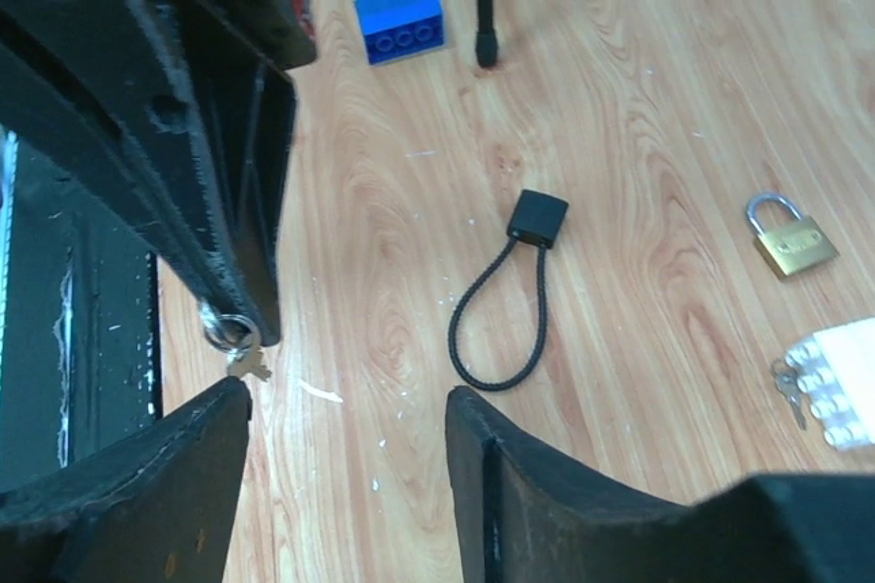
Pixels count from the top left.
Query: If a hand at the photo's centre retreats from the key near [244, 360], does it go left or right?
Options: right | left
Result: right
Query: To push the key near [244, 360] off the nearer of the photo's left and right edges, which side of it do I poke, left or right?
Options: left | right
Result: right
